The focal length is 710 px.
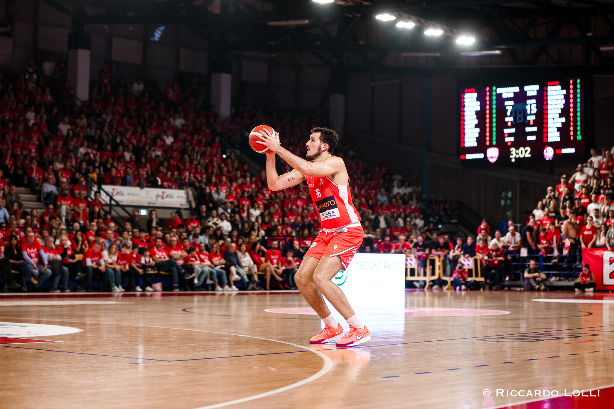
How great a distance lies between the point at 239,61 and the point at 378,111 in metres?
6.64

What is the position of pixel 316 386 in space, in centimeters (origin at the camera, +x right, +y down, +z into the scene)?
(5, 98, 384)

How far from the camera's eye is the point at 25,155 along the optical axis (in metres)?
18.5

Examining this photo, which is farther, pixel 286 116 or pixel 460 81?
pixel 286 116

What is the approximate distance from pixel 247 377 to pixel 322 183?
97.6 inches

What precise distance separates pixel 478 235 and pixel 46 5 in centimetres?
1743

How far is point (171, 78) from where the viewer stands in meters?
29.5

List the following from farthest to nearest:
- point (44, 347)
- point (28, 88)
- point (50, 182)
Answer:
point (28, 88)
point (50, 182)
point (44, 347)

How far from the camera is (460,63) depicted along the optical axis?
2875 centimetres

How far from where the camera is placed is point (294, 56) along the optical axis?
33.9 m

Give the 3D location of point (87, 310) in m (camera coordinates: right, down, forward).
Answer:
(-2.93, 1.42, 9.48)

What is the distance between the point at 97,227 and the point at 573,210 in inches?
515

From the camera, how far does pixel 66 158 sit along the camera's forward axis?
18938mm

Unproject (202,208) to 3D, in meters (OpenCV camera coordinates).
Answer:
(-2.89, 0.11, 19.64)

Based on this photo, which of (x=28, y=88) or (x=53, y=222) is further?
(x=28, y=88)

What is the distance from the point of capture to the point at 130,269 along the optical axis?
53.6 feet

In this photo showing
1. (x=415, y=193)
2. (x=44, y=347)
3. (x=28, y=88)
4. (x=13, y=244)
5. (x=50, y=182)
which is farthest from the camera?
(x=415, y=193)

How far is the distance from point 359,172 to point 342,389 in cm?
2557

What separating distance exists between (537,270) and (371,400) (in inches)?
705

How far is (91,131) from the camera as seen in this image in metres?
21.5

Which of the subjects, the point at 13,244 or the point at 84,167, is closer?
the point at 13,244

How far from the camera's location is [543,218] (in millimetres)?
20828

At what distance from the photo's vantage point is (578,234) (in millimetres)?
19594
